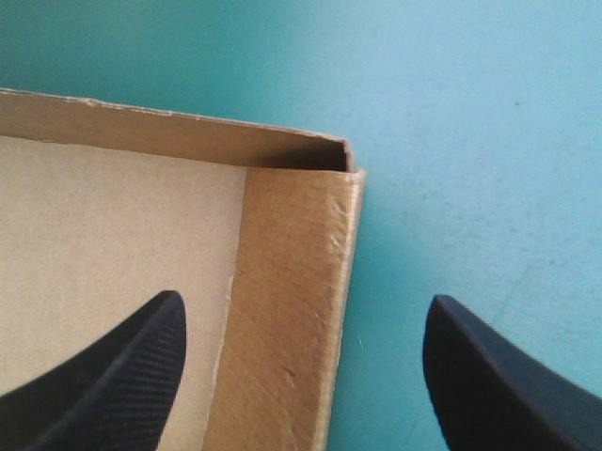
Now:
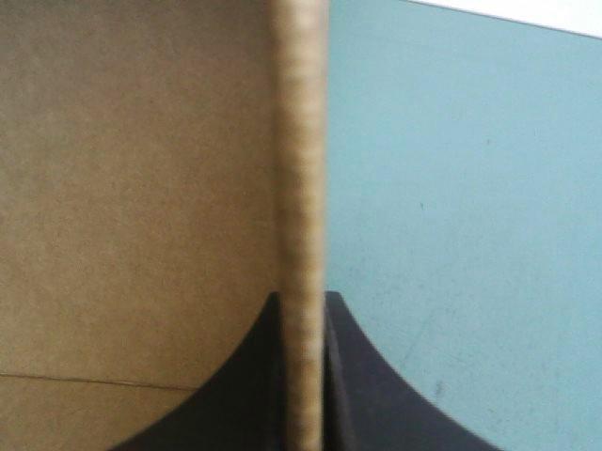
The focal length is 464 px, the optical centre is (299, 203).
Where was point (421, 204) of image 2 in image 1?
[515, 101]
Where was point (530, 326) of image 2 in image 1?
out of view
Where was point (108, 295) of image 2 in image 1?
out of view
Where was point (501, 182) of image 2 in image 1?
out of view
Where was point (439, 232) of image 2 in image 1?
[543, 145]
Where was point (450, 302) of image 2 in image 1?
[557, 251]
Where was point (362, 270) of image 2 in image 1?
[423, 212]
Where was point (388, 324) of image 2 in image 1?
[462, 288]
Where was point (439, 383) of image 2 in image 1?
hidden
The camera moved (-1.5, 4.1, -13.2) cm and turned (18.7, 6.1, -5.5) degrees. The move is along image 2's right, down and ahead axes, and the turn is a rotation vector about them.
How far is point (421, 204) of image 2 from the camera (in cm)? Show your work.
In image 1: (515, 101)
Lens distortion: small
Without the rotation = (515, 101) rotated by (-18.7, -6.1, 5.5) degrees = (457, 273)
Disparity in y = 273 − 204 = 69 px
Pixels from centre = 273 − 203 = 70 px
Depth = (focal length × move down − pixels from centre × move ahead) / disparity = (464 × 4.1 − 70 × (-13.2)) / 69 = (1902.4 − (-924)) / 69 = 2826.4 / 69 = 41.0 cm
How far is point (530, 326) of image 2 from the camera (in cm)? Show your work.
In image 1: out of view, so can't triangulate
Depth by eye ≈ 36.8 cm
